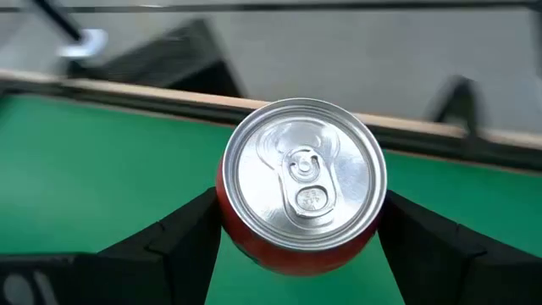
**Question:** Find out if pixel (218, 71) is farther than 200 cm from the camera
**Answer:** No.

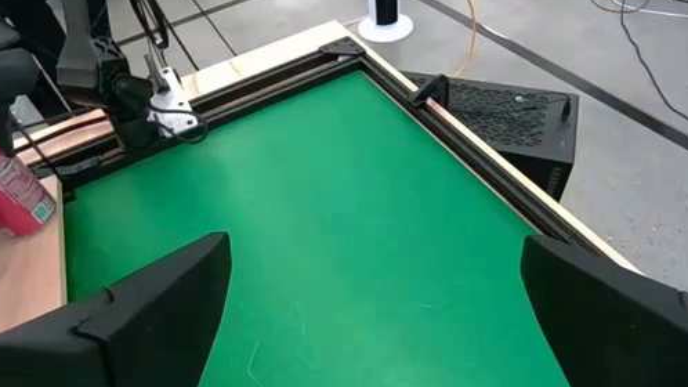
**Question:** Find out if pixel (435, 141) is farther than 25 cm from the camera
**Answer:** Yes.

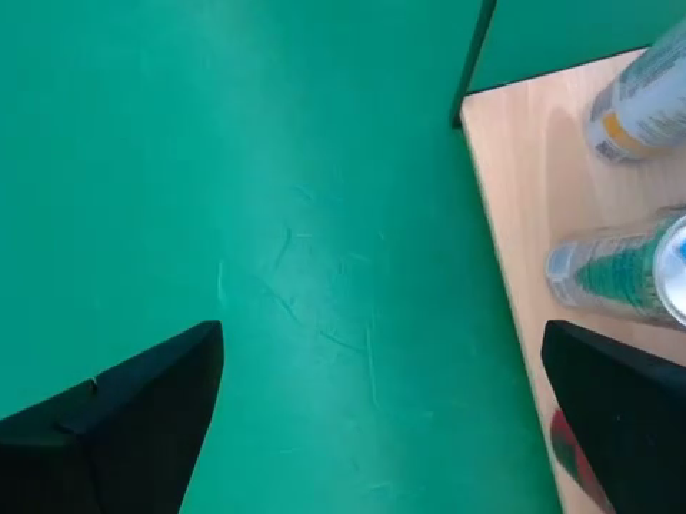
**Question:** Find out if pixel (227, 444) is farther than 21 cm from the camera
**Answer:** Yes.

